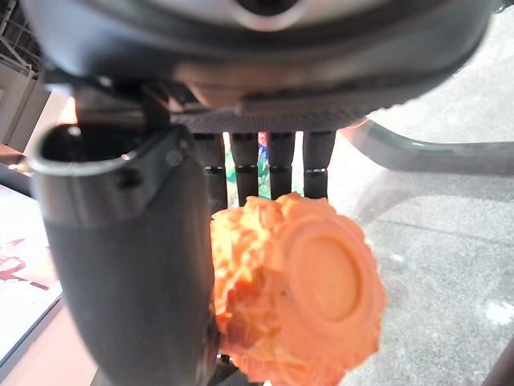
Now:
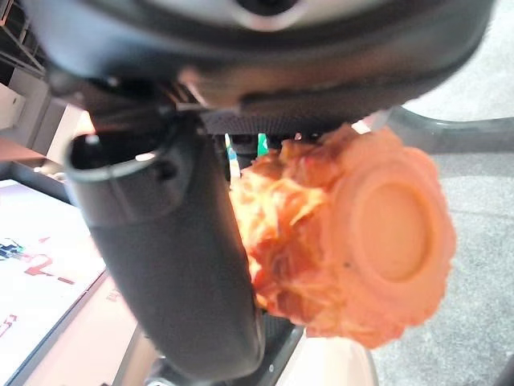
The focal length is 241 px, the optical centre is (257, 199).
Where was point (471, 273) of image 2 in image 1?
[443, 292]
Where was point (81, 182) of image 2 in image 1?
moved
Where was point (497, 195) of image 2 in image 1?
[469, 216]
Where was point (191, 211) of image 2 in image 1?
moved
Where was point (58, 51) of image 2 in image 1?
on the gripper
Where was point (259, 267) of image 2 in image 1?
hidden
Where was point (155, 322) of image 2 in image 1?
on the gripper
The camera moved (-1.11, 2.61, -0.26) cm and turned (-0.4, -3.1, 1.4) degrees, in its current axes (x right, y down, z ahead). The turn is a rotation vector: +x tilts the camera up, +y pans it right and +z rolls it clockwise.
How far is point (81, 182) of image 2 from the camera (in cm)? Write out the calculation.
Same point in image 1: it moved, so can't triangulate
Estimated depth ~ 4.6 cm
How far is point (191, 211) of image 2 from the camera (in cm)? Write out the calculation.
Same point in image 1: it moved, so can't triangulate
Estimated depth ~ 5.4 cm
